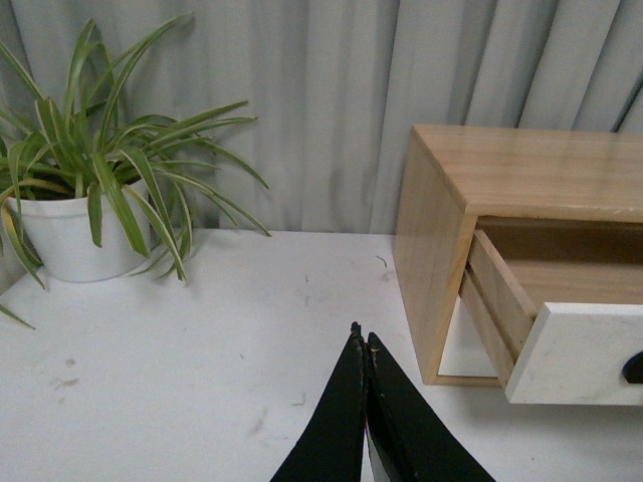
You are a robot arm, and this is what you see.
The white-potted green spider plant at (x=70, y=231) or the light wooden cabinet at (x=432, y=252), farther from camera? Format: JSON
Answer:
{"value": "white-potted green spider plant"}
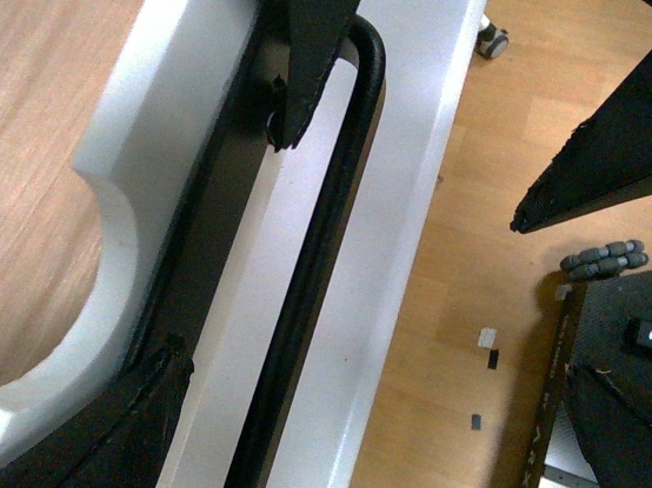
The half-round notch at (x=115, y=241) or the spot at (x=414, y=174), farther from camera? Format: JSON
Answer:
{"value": "spot at (x=414, y=174)"}
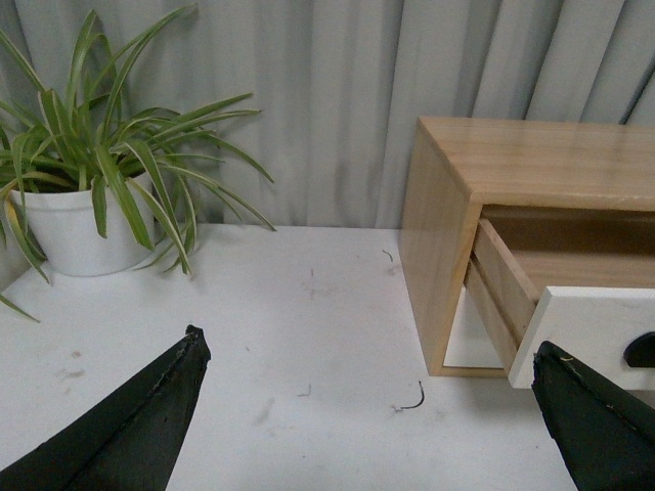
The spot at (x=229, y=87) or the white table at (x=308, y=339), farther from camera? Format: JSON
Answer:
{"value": "spot at (x=229, y=87)"}
